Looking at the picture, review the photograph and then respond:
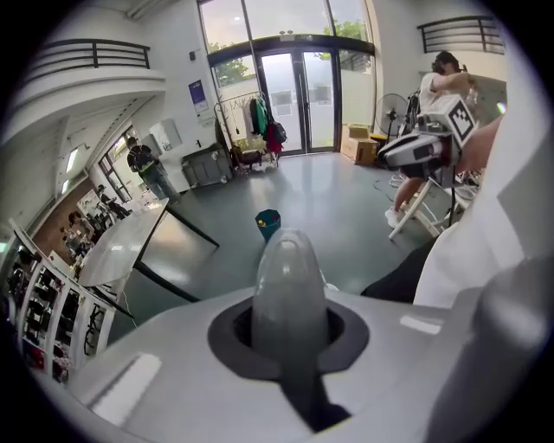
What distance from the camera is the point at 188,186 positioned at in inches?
105.67

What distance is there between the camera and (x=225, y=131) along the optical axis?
7.527 ft

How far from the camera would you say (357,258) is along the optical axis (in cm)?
98.1

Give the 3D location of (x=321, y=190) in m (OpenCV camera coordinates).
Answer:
(0.599, -0.405, 1.746)

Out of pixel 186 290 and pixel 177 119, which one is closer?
pixel 186 290

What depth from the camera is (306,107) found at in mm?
2201

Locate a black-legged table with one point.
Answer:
[130,243]

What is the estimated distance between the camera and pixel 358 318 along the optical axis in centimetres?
6.2

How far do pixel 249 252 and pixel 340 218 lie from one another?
3.298 ft

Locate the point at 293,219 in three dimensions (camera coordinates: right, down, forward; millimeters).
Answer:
(170, -6, 1439)

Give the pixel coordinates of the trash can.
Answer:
(268, 222)

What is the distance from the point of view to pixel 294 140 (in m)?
2.716

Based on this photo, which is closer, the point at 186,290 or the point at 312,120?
the point at 186,290

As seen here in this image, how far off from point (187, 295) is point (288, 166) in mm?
2567

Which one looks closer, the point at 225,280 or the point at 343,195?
the point at 225,280

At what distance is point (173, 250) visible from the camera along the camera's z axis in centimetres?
140.5

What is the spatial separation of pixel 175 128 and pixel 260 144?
2020 mm

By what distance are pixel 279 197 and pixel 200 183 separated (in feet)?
6.629

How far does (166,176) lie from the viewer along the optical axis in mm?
2463
